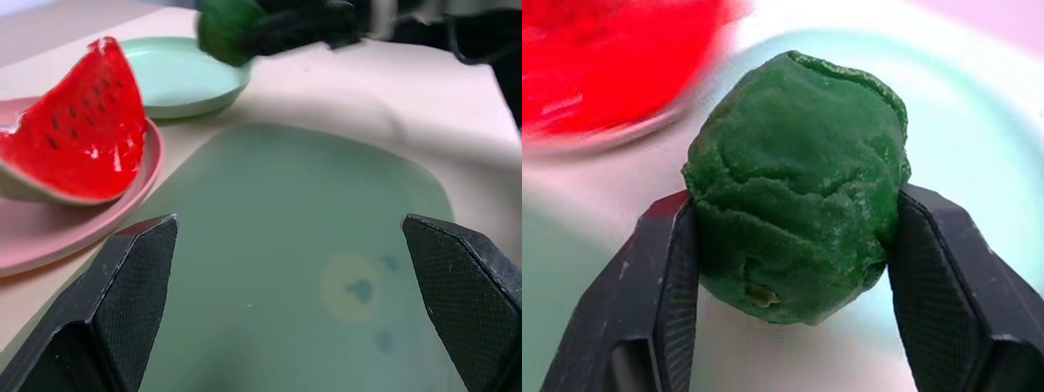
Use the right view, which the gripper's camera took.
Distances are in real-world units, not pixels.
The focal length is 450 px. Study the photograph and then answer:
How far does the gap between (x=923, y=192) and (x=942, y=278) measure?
0.020 metres

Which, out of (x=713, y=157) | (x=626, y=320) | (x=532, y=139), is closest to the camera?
(x=626, y=320)

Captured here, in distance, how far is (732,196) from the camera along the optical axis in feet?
0.259

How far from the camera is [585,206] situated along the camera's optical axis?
0.594 ft

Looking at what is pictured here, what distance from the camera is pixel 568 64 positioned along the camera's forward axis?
0.189m

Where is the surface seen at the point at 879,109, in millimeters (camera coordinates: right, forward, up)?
(19, 91, 17)

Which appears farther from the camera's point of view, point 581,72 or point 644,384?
point 581,72

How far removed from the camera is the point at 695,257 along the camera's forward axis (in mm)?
84

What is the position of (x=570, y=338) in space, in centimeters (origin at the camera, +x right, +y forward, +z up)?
(-2.9, 5.9, -1.9)

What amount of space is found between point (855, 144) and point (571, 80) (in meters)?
0.157

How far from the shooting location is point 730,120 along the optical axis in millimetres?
85

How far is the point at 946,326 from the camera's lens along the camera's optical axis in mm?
70

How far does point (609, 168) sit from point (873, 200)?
149mm

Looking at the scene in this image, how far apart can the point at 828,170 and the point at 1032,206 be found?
0.667 ft

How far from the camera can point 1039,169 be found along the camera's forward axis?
255mm

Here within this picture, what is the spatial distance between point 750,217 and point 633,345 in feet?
0.094

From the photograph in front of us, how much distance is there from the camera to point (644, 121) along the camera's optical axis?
0.671ft

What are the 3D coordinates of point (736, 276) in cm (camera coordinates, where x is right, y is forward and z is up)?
(-0.9, 8.5, -1.5)

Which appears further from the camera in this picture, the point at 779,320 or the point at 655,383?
the point at 779,320

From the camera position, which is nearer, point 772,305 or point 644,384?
point 644,384

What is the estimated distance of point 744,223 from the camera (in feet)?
0.257

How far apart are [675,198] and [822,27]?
260mm

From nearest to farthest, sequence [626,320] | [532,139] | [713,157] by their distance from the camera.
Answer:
[626,320] < [713,157] < [532,139]
